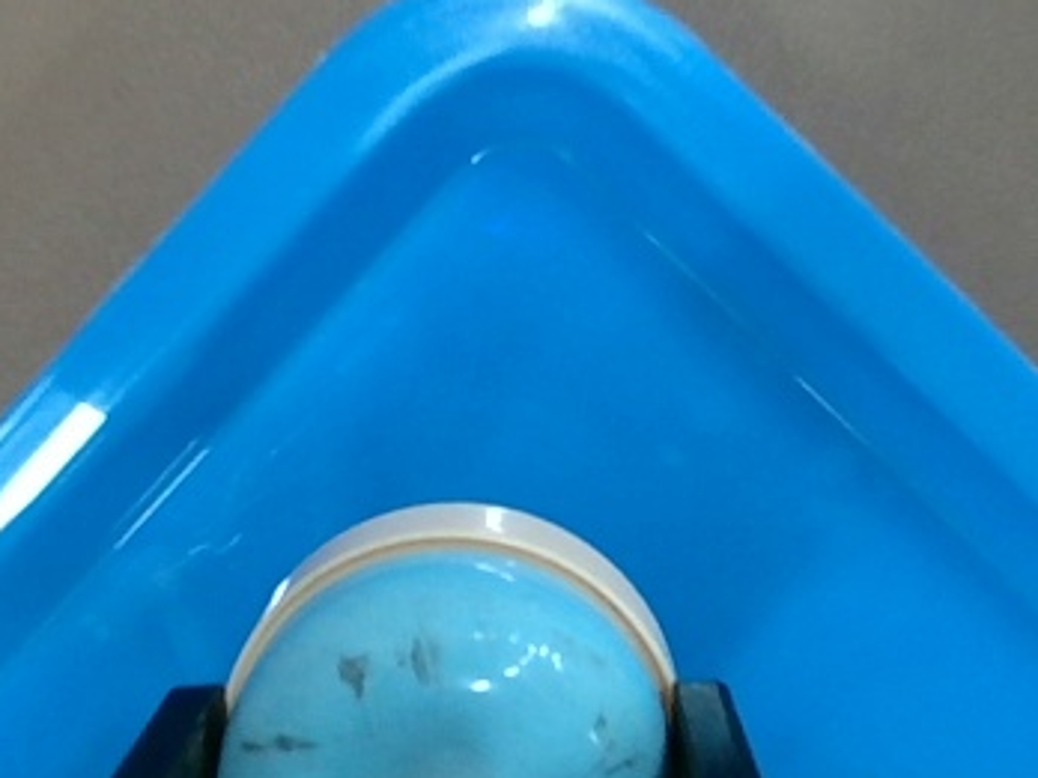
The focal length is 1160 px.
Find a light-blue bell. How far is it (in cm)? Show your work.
Location: (442, 740)
Edge pixels: (219, 763), (672, 763)
Size in the image = 672 - 219 = 453 px
Actual size ≈ 5.2 cm
Depth = focal length · actual size / size in the image = 1160 · 5.2 / 453 = 13.3 cm
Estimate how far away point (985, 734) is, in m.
0.207
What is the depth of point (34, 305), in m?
0.204
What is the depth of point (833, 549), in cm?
20.4
